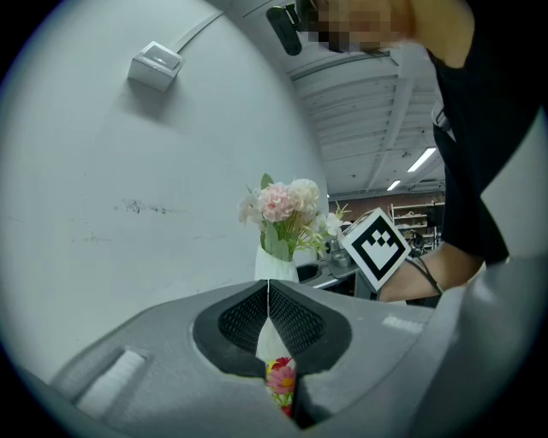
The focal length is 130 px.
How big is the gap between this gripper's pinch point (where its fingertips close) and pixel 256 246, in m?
0.287

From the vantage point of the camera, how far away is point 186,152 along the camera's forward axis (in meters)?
0.219

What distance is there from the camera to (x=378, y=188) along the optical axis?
386.4cm

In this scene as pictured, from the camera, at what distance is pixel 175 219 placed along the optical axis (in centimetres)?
20.3

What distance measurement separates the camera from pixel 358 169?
308.1cm

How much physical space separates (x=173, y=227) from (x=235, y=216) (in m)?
0.150

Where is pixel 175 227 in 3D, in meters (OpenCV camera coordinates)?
(-0.178, 0.017, 0.202)

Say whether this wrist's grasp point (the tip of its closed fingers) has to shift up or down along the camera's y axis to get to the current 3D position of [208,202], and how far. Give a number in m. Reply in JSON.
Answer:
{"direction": "up", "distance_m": 0.090}

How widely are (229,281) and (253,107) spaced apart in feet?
1.998

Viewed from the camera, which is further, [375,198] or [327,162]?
[375,198]

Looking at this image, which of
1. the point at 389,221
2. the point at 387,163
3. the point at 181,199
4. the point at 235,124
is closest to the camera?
the point at 389,221

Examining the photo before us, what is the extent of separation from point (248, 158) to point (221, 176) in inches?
5.34

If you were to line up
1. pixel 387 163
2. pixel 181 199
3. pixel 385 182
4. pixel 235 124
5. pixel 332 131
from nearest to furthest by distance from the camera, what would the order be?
pixel 181 199 < pixel 235 124 < pixel 332 131 < pixel 387 163 < pixel 385 182

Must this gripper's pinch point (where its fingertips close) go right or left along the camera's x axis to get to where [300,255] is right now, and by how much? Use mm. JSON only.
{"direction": "right", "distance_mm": 146}

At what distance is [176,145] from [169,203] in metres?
0.119

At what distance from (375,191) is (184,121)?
541.6cm

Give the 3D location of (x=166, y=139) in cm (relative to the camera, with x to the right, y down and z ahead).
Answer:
(-20.2, -15.1, 18.1)

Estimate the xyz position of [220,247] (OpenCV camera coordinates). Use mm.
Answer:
(-120, 66, 281)

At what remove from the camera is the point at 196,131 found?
0.232 metres

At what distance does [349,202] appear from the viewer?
14.161 ft

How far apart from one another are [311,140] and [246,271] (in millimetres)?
1433

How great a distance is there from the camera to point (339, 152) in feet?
7.702

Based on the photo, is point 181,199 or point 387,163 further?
point 387,163

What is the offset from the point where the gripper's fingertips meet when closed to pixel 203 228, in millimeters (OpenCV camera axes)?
(-153, -33, 140)

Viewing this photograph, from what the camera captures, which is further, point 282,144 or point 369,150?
point 369,150

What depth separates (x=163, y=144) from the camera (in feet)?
0.587

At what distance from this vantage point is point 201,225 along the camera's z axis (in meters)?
0.247
